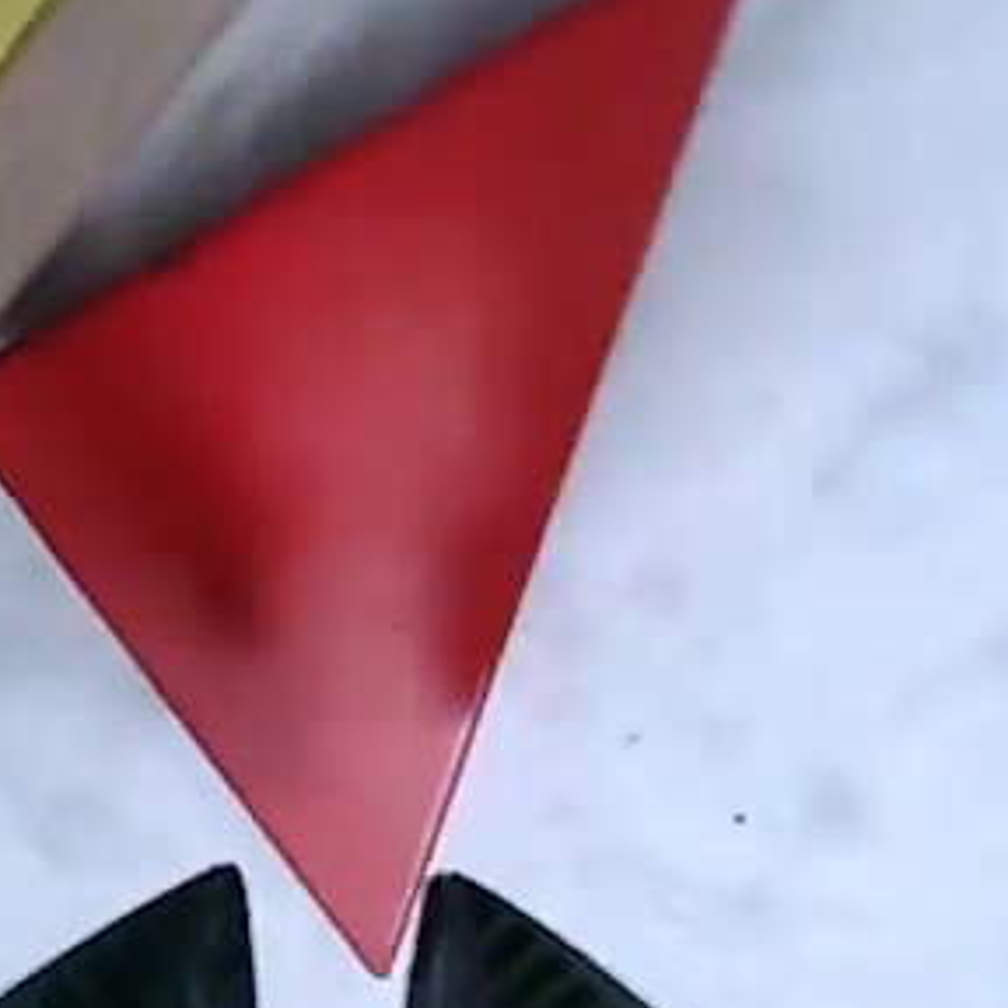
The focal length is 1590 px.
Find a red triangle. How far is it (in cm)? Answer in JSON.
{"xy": [362, 512], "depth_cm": 13.2}
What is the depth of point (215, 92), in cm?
12.5
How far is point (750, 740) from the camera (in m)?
0.150
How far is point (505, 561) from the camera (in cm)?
13.3
